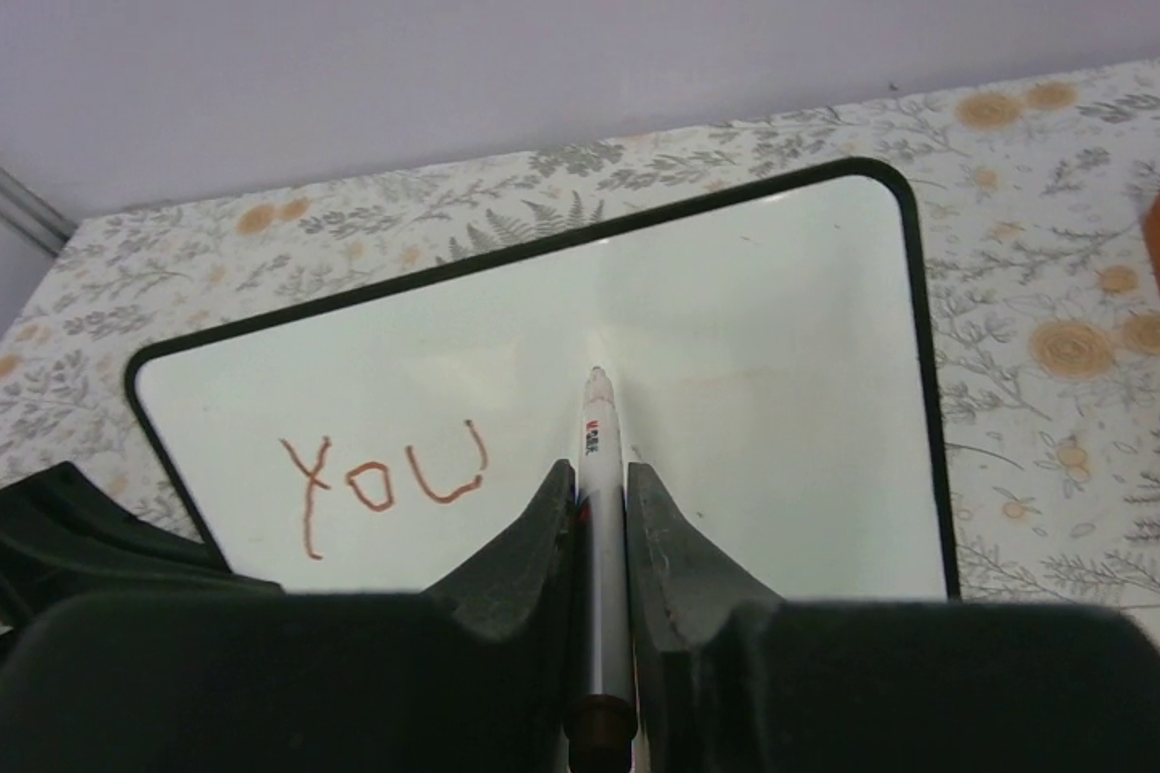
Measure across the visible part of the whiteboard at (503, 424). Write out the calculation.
Actual span ≈ 29.5 cm
Edges: (167, 464), (932, 374)
Apparent span = sqrt((932 - 167)^2 + (464 - 374)^2) = 770 px
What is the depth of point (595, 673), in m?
0.086
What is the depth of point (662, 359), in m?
0.255
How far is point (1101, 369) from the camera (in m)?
0.365
